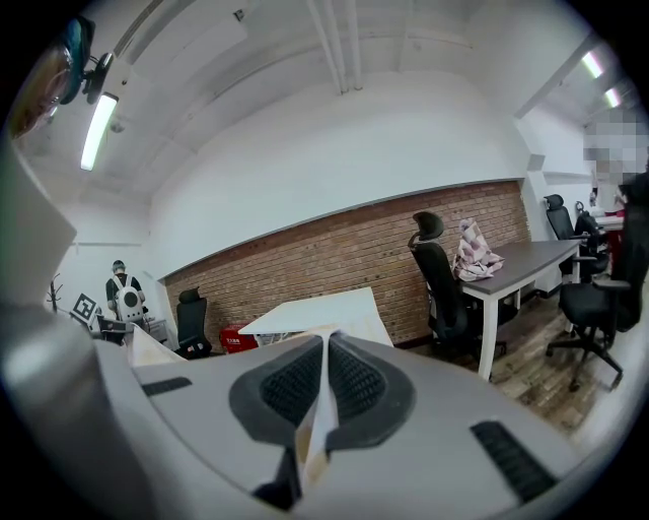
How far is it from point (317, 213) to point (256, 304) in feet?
3.998

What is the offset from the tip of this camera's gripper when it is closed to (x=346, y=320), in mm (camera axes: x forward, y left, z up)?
(590, -101, -228)

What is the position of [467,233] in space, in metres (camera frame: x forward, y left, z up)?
(0.724, -0.850, 0.167)

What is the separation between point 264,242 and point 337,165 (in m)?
1.075

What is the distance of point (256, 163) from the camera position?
56.47 inches

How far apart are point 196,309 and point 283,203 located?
159.1cm

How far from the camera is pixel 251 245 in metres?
1.627

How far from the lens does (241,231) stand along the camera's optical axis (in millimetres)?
1500

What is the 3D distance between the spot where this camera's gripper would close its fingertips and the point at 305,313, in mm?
898

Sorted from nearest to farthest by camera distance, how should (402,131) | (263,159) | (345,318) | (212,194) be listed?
(345,318)
(402,131)
(263,159)
(212,194)

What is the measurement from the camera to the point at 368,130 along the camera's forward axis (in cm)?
119.7

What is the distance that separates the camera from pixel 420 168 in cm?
113.2

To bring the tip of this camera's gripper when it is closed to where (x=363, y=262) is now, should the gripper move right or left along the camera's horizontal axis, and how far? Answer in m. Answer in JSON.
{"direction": "right", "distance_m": 0.349}

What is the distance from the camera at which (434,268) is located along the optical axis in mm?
796

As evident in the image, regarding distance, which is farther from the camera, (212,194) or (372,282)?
(212,194)

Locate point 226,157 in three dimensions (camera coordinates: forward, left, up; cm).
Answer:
(151.8, 125.2, 129.2)

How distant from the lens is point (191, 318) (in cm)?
140.7

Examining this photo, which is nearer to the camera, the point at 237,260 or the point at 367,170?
the point at 367,170

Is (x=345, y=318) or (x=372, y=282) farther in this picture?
(x=372, y=282)

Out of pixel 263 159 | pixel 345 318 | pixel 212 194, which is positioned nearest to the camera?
pixel 345 318

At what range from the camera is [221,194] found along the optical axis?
1.545 meters

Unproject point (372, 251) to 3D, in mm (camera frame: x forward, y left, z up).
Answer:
(1373, -423, 88)

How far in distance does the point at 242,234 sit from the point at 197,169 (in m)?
1.448

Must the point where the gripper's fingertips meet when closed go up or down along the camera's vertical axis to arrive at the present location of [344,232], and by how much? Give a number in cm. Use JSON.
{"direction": "up", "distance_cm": 32.3}

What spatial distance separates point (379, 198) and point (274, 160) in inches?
44.53

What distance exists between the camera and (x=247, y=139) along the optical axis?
1450 mm

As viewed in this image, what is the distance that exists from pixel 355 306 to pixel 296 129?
70.64 inches
